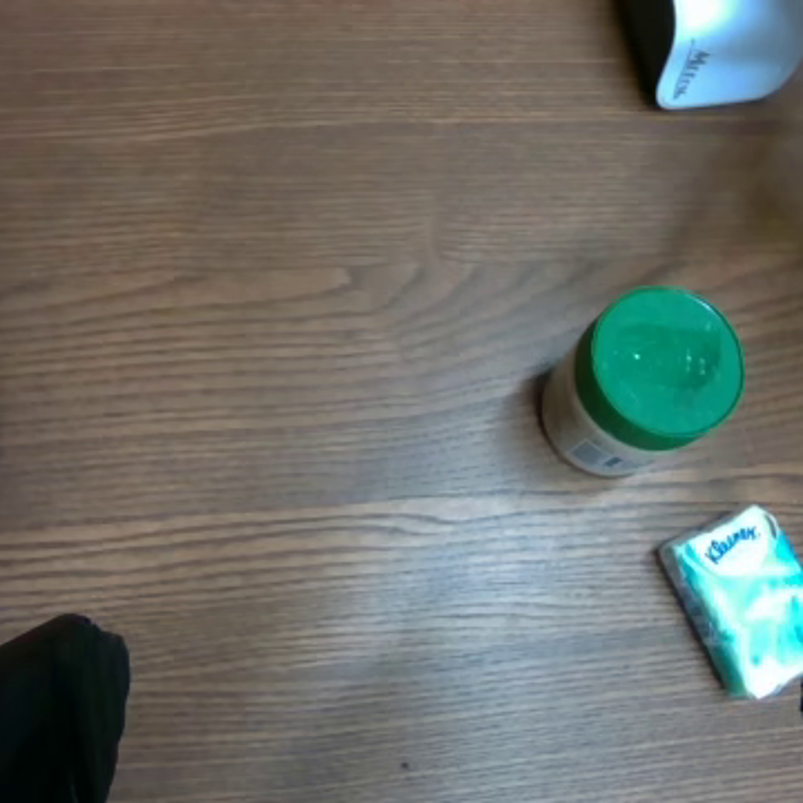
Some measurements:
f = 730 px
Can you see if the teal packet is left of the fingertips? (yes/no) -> no
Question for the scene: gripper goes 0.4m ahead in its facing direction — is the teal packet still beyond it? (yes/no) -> no
